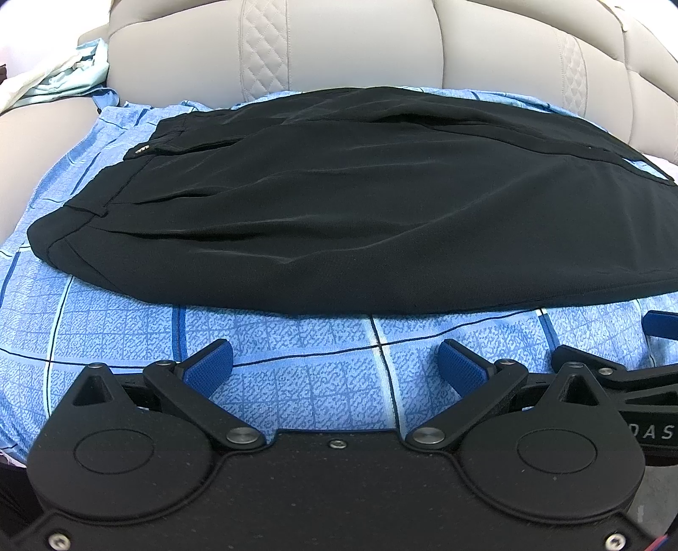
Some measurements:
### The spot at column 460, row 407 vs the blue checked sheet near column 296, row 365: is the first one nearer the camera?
yes

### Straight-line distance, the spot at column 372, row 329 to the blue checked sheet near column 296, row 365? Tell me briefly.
0.042 metres or so.

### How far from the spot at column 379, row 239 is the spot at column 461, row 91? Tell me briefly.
Around 0.473 metres.

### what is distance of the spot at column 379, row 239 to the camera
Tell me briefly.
The camera is 0.177 metres from the spot at column 379, row 239.

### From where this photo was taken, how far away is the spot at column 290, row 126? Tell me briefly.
Around 0.257 metres.

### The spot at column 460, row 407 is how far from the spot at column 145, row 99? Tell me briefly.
I get 0.658 metres.

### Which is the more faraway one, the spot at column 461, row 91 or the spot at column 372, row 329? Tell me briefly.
It would be the spot at column 461, row 91.

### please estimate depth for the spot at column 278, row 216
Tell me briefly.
It's about 0.195 metres away.

